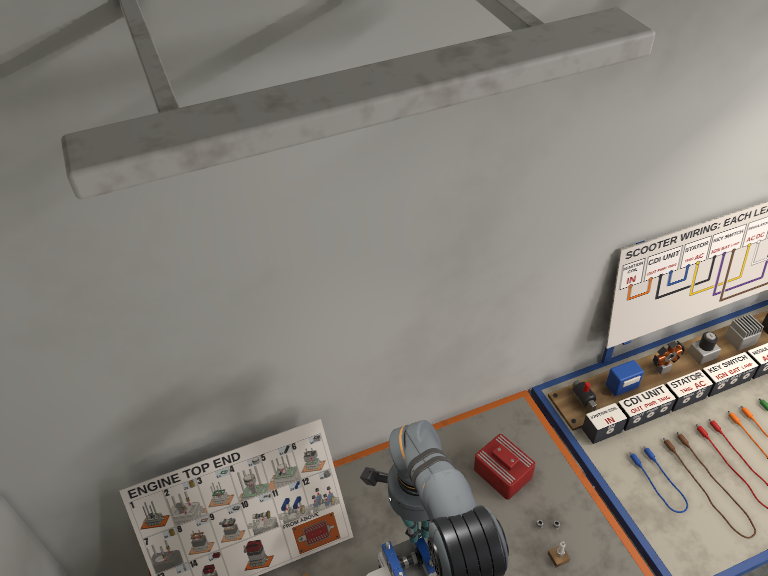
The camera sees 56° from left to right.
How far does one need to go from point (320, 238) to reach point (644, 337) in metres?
1.097

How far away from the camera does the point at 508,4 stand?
81.3cm

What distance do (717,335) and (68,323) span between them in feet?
5.386

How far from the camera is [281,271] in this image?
4.160 feet

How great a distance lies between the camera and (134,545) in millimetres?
1659

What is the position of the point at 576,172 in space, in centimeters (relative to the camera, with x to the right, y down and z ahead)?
(37.6, -22.6, 139.6)

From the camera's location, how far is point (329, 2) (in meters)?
0.974

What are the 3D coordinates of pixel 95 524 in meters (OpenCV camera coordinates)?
(-0.625, 0.512, 1.548)

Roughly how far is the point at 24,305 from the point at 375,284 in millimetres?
609

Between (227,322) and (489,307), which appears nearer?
(227,322)

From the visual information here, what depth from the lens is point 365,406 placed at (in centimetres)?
164.8

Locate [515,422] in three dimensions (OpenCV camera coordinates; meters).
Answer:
(0.332, 0.339, 1.803)

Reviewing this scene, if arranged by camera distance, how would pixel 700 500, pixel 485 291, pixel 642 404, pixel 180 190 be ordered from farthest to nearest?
pixel 642 404
pixel 700 500
pixel 485 291
pixel 180 190

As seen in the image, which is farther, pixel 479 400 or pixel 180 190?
pixel 479 400

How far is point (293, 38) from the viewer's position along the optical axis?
988 millimetres

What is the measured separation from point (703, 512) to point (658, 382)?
0.357 meters

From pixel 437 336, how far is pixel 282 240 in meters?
0.496

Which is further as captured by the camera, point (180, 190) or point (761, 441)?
point (761, 441)

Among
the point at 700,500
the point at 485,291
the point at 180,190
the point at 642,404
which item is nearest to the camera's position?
the point at 180,190

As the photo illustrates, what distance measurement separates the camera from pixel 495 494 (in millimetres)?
1666

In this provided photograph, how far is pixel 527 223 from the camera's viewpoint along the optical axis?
1.441 meters

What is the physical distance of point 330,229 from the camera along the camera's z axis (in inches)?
49.10

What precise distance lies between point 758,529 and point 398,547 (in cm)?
82.6
